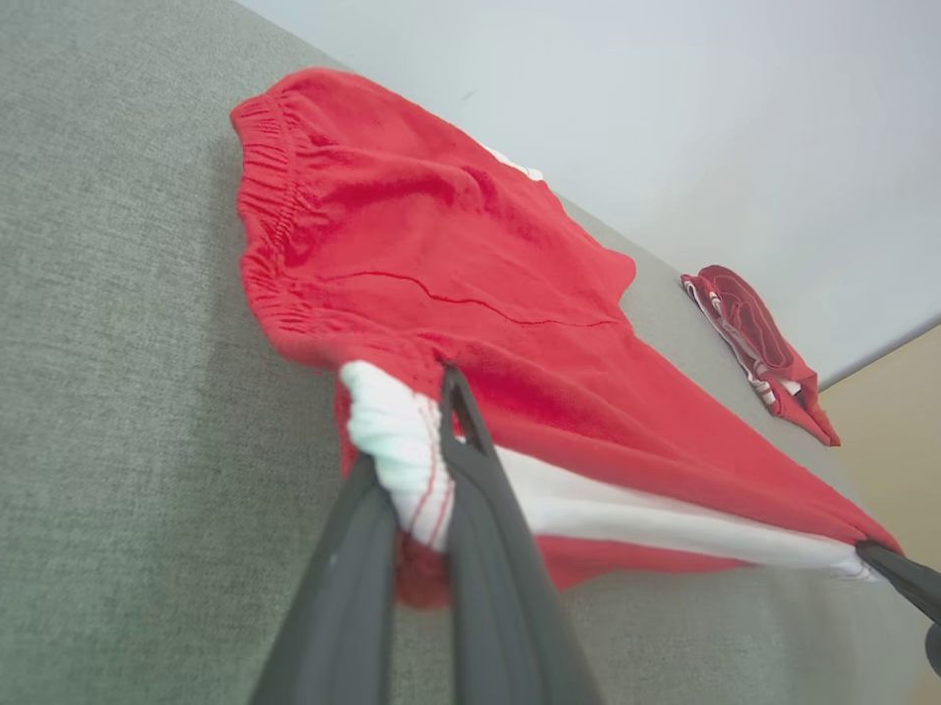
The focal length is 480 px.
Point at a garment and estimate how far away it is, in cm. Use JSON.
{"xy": [780, 376], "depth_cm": 46.1}
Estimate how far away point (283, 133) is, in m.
0.19
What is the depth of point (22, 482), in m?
0.11
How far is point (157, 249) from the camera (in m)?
0.15
